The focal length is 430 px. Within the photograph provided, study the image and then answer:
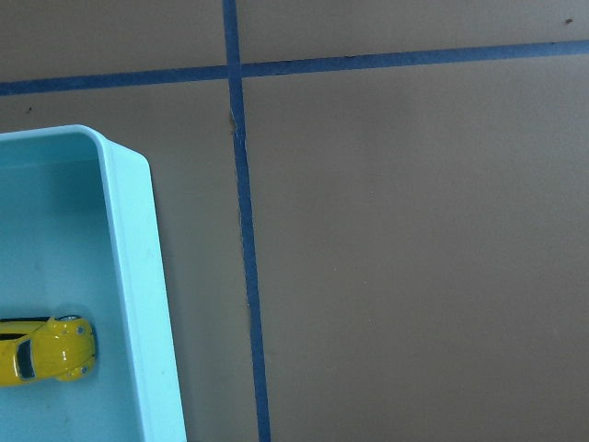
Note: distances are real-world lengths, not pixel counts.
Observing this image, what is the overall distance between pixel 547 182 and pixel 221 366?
30.5cm

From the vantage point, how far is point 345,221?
343mm

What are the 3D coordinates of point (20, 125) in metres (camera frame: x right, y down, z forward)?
(-0.215, -0.073, 0.332)

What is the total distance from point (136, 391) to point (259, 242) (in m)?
0.14

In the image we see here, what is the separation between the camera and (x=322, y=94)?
333 mm

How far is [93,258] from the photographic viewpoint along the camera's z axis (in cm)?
34.1

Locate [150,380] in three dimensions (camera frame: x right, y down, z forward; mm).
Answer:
(-101, 112, 296)

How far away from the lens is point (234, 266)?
34.6 cm

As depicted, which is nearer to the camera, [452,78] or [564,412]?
[452,78]

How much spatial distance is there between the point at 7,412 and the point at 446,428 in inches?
14.55

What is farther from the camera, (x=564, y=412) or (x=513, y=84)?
(x=564, y=412)

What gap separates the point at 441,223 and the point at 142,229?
0.767ft

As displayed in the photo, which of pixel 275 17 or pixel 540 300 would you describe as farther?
pixel 540 300

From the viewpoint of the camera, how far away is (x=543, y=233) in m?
0.35

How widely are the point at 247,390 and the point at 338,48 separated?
0.941 ft

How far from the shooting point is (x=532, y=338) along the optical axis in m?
0.36

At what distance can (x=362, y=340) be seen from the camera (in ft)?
1.16

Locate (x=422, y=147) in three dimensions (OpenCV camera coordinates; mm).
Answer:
(101, -57, 338)

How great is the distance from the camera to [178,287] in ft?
1.14

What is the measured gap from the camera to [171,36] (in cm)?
32.7

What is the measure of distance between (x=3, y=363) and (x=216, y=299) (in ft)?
0.52
